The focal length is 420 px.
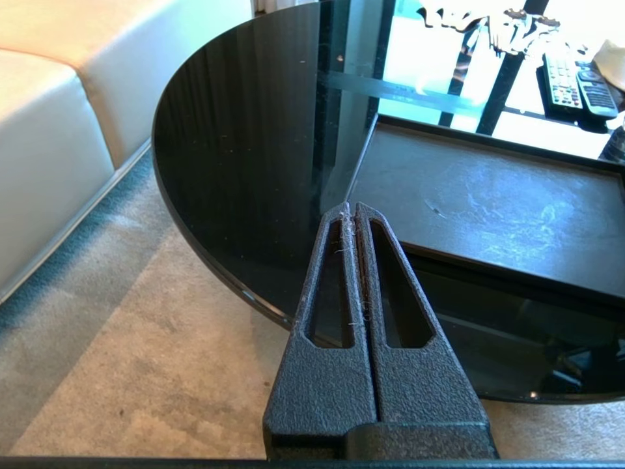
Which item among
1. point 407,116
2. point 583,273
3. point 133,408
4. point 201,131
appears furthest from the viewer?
point 133,408

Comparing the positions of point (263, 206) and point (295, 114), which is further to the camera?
point (295, 114)

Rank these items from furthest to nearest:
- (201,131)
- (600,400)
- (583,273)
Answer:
(201,131) → (583,273) → (600,400)

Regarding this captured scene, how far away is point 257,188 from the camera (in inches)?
20.64

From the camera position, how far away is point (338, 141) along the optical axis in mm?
601

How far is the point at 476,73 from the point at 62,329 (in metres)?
0.953

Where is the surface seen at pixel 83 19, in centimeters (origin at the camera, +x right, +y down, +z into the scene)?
(-48.5, -45.3, 90.5)

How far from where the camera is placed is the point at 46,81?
757 mm

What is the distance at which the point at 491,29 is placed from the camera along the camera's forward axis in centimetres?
89.4

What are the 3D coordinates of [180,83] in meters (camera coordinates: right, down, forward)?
(-0.208, -0.237, 0.675)

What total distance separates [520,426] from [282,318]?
0.618 meters

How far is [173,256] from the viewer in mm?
1003

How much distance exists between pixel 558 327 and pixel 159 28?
1002mm

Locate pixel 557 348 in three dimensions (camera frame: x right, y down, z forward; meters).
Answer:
(0.233, 0.109, 0.398)

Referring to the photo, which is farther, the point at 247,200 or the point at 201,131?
the point at 201,131

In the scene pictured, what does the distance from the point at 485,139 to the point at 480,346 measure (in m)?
0.324

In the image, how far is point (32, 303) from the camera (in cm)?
91.6

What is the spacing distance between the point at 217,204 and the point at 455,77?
506mm

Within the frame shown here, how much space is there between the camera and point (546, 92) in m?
0.727

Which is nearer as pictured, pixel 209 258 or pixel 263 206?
pixel 209 258

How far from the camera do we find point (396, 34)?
2.815 ft

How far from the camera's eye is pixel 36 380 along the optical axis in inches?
31.67

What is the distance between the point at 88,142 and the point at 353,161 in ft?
1.980
